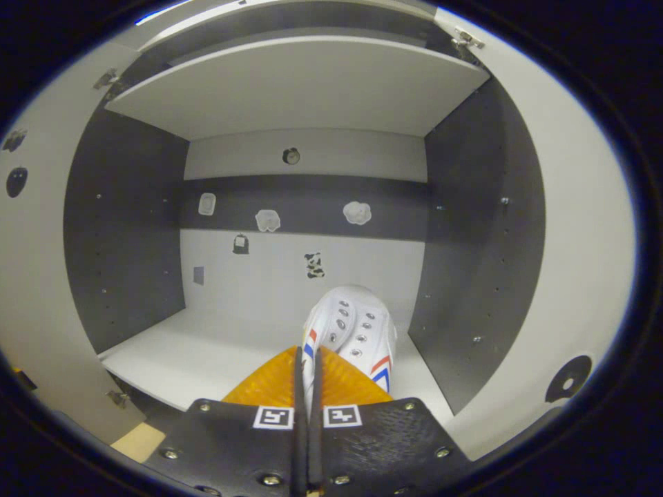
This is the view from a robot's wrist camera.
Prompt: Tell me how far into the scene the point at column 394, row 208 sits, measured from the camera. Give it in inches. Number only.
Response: 15.3

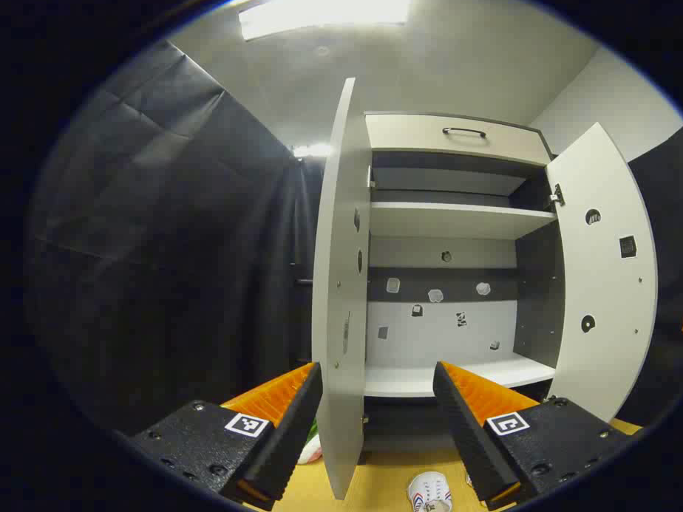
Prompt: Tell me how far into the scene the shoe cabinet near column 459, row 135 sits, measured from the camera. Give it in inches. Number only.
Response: 17.7

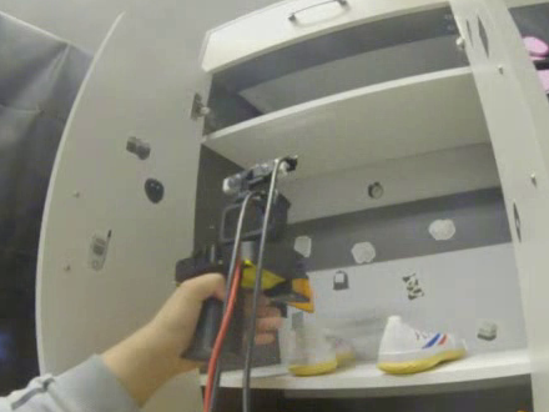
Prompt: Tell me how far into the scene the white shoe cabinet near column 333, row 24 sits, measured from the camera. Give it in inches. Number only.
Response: 25.4

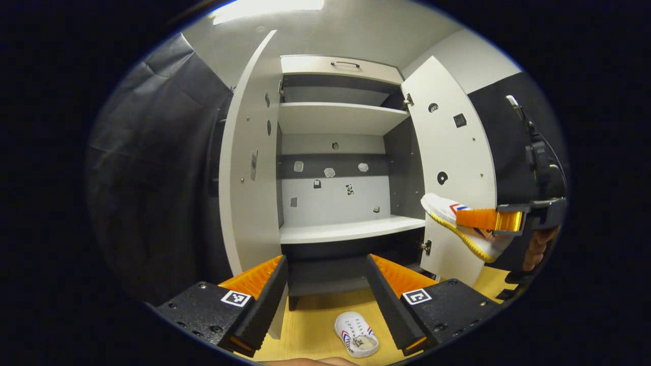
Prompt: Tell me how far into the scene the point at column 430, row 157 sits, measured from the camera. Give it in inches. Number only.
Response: 16.2

